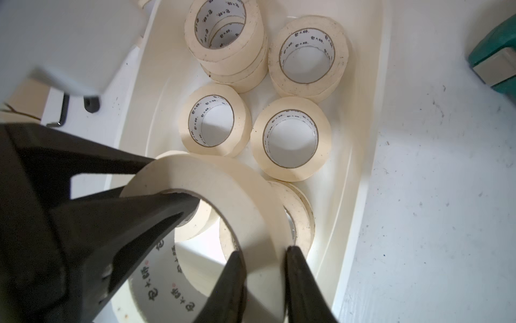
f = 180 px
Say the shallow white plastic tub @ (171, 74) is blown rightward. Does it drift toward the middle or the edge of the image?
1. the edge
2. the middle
2

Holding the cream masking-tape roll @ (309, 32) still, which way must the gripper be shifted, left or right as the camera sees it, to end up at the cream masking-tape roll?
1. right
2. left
1

